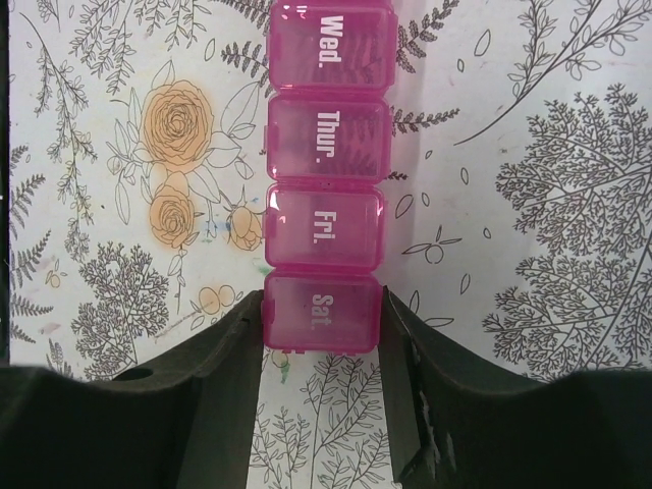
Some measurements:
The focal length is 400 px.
Prompt: Find the depth of the spot at pixel (253, 459). Use a full sentence.
Response: Relative to the camera, the spot at pixel (253, 459) sits at a depth of 0.185 m.

Prompt: depth of the spot at pixel (502, 120)
Use a full sentence.
Response: The camera is separated from the spot at pixel (502, 120) by 0.133 m.

Prompt: camera distance: the spot at pixel (357, 167) less than the spot at pixel (278, 470)? True or false?
Response: true

Prompt: In three-dimensional space, how far apart are the spot at pixel (502, 120) and the spot at pixel (253, 459)? Use a full sentence.
Response: A string stretched from the spot at pixel (502, 120) to the spot at pixel (253, 459) would measure 0.176 m.

Prompt: What depth does the camera see the spot at pixel (544, 94) at? Use a full sentence.
Response: The camera sees the spot at pixel (544, 94) at a depth of 0.127 m.

